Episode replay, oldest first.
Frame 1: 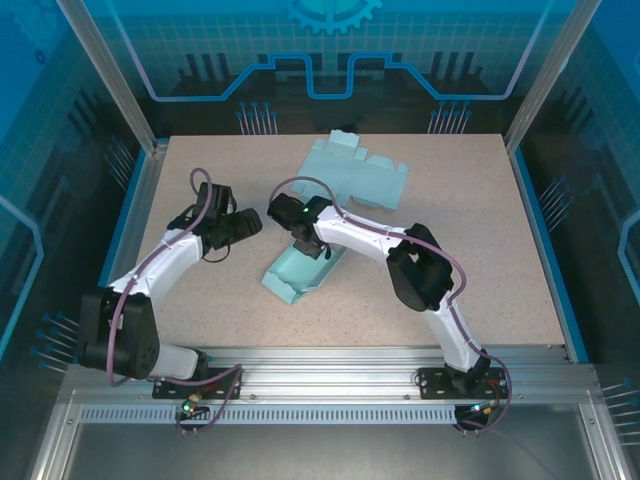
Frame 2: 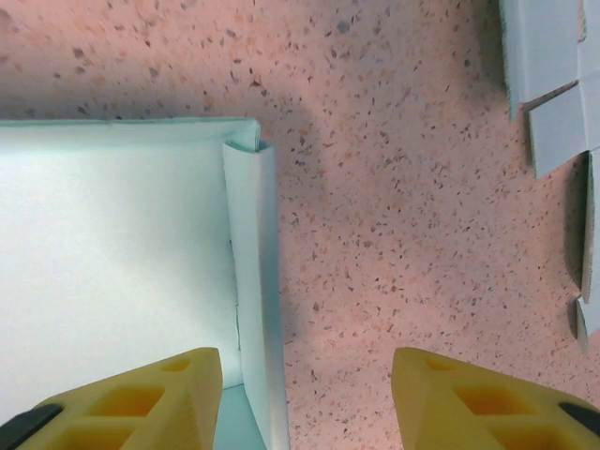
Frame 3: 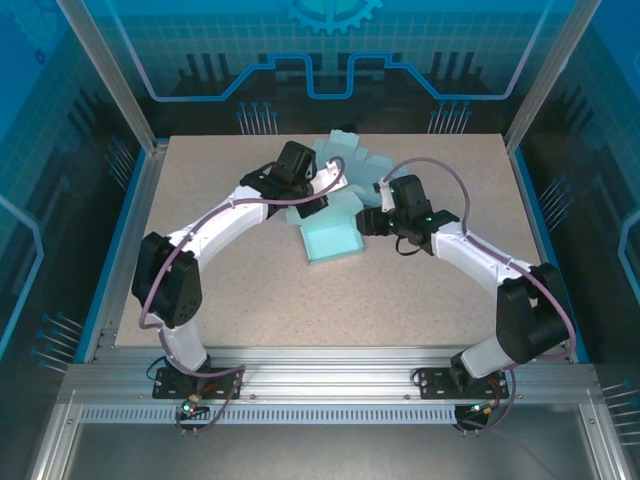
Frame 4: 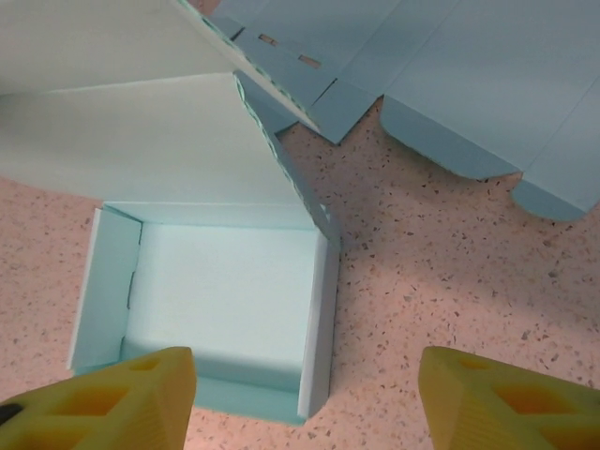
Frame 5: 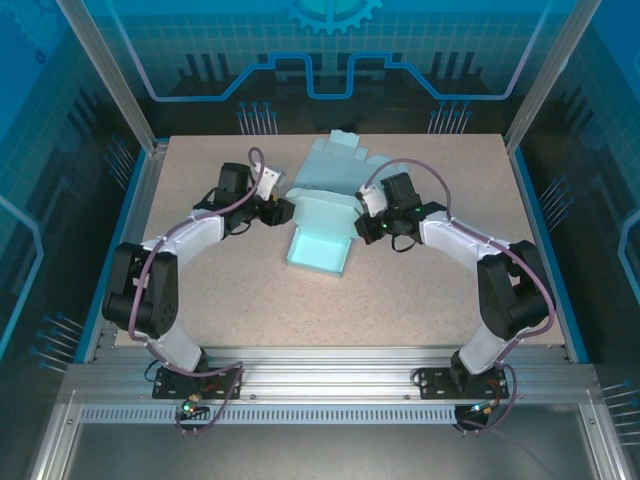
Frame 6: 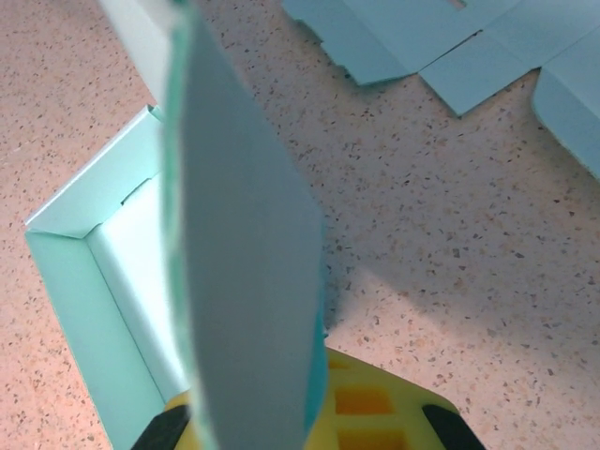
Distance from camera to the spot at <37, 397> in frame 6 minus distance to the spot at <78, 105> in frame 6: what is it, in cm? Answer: -5.0
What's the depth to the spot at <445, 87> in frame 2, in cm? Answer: 15.7
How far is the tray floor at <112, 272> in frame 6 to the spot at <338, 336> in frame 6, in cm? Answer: 14.8
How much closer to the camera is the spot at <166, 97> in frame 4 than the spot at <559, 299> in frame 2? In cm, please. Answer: 12.5
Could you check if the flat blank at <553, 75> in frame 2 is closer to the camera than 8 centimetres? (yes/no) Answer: no
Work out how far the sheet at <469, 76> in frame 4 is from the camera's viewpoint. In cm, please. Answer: 24.1
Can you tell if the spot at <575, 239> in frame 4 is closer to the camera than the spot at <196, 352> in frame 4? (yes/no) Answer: yes
